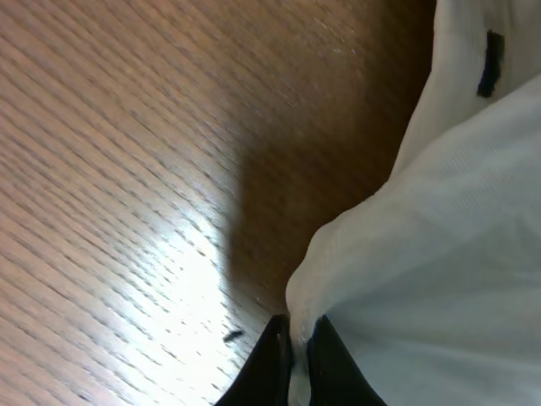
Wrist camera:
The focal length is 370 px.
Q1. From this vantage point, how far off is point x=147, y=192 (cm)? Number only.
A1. 10.2

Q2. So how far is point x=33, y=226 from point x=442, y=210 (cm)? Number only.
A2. 11.1

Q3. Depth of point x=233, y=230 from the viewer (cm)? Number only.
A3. 10.2

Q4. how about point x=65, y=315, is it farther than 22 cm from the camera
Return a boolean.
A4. false

